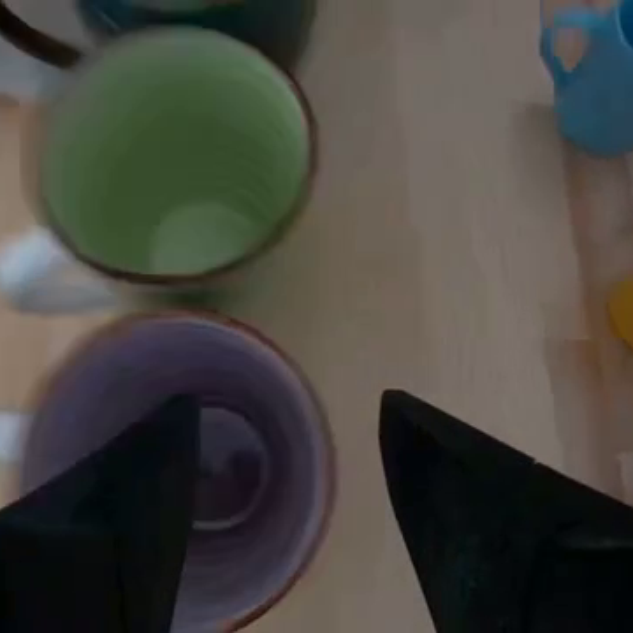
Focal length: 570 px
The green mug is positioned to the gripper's left.
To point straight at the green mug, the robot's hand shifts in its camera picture up.
